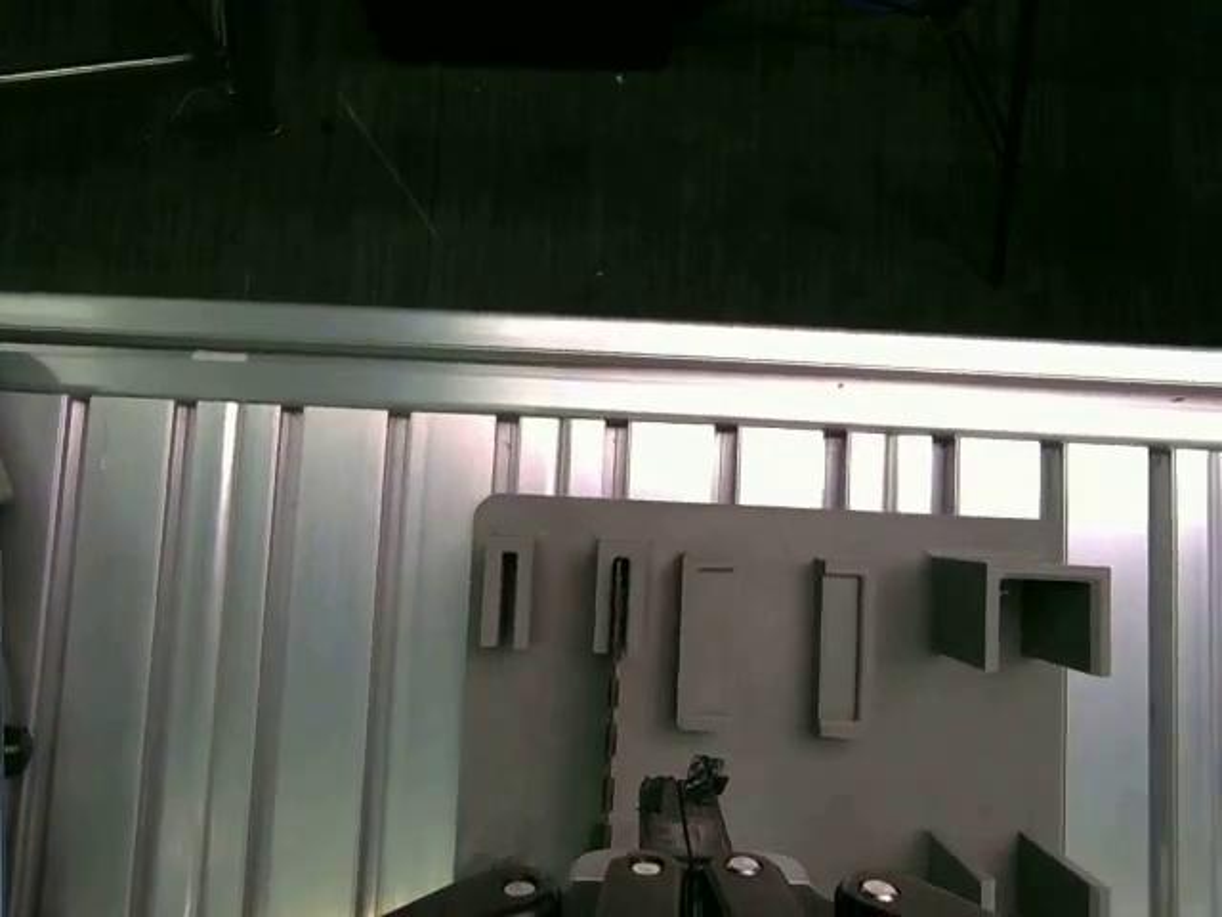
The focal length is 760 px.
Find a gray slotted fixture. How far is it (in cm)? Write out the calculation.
Position in the image: (791, 644)
Opposite edges: (467, 690), (1064, 719)
Size in pixels = sqrt((1064 - 467)**2 + (719 - 690)**2) = 598 px
Real size ~ 20.9 cm
Depth = focal length * real size / size in pixels = 760 * 20.9 / 598 = 26.6 cm
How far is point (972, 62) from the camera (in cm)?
101.0
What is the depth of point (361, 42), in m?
1.080
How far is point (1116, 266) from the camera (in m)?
1.061
